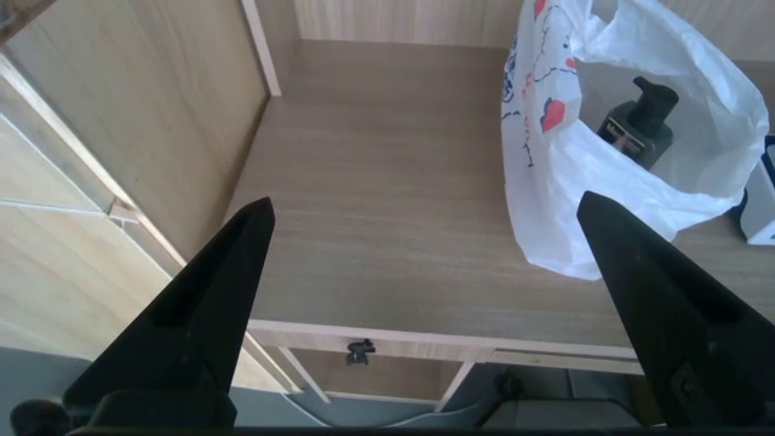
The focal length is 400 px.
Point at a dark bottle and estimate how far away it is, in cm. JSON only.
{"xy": [633, 128], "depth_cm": 38.9}
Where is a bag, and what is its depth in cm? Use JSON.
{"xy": [555, 64], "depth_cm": 32.4}
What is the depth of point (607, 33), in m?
0.43
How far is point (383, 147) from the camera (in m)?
0.50
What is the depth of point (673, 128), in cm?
42.6
